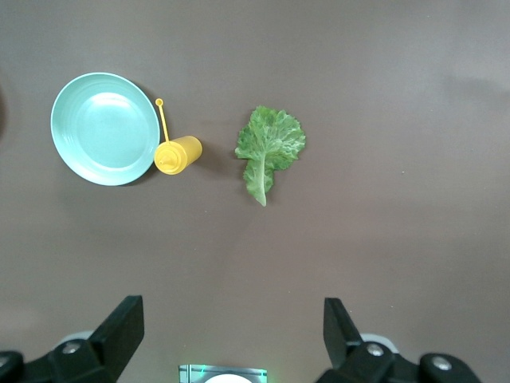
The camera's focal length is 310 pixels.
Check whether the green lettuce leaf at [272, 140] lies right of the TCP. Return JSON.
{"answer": true}

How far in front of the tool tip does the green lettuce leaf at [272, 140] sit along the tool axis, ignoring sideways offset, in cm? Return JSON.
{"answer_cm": 40.2}

